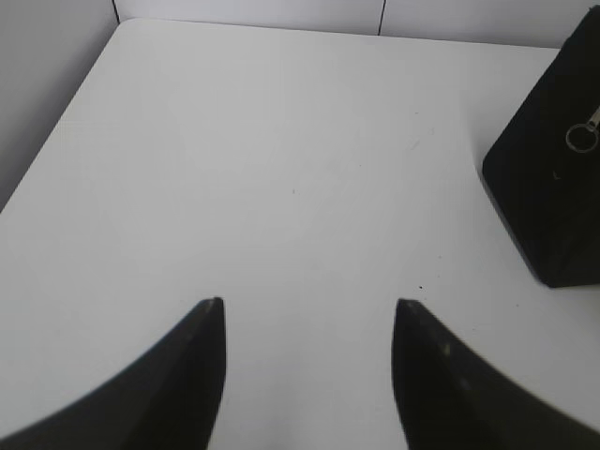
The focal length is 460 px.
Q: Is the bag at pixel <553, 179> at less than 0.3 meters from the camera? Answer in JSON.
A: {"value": false}
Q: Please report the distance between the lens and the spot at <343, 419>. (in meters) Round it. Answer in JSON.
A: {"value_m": 0.33}
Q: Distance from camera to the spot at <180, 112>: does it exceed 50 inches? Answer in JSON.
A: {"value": false}
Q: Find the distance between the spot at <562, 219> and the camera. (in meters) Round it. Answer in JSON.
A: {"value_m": 0.38}
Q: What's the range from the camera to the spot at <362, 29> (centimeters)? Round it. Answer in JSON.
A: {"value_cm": 70}
